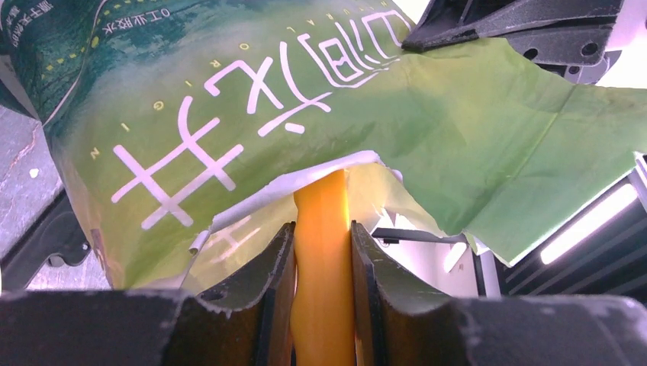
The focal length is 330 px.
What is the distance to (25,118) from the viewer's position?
0.796 ft

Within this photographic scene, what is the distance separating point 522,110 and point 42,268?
354 millimetres

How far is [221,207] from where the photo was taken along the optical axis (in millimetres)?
126

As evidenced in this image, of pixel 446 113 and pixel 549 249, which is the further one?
pixel 549 249

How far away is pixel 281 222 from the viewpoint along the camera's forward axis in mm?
136

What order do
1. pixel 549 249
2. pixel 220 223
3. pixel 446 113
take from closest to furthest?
1. pixel 220 223
2. pixel 446 113
3. pixel 549 249

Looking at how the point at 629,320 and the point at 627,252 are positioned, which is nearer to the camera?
the point at 629,320

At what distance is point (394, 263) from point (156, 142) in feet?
0.32

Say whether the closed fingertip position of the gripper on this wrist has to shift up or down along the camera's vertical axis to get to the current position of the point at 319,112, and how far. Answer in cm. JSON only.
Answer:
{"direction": "up", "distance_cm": 5.1}

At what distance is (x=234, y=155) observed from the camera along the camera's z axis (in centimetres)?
13.3

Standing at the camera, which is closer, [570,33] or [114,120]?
[114,120]

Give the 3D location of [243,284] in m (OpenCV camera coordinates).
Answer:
(-0.020, 0.023, 0.077)

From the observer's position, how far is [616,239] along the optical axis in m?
2.24

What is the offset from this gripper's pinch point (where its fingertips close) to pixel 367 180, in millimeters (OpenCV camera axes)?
(19, -20, -1)

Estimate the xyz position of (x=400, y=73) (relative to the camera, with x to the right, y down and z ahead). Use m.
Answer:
(0.036, -0.056, 0.167)

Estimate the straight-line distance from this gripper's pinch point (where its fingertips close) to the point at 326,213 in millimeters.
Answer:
20

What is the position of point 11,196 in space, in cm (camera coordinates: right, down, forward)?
(-23.0, 0.9, 23.6)

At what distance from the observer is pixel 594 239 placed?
8.025 feet

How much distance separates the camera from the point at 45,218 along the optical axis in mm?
260

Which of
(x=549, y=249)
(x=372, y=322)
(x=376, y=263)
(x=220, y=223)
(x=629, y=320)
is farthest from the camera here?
(x=549, y=249)

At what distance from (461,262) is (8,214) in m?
4.62

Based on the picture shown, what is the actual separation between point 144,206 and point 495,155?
0.14 m

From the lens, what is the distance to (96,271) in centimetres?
31.8

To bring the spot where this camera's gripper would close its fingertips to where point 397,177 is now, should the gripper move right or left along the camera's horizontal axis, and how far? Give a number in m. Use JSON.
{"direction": "right", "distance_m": 0.031}

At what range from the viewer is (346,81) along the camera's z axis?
0.16 meters

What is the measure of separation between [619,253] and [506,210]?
287.8cm

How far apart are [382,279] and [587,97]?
0.14 metres
